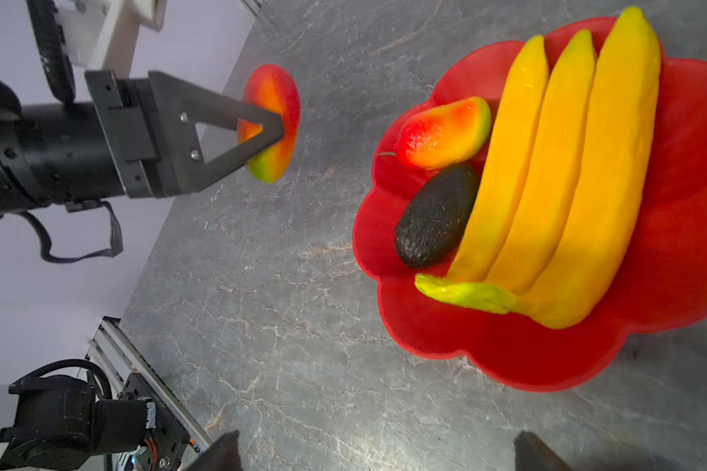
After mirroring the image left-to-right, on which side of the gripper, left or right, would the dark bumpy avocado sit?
left
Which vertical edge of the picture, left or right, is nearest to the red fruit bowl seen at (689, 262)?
right
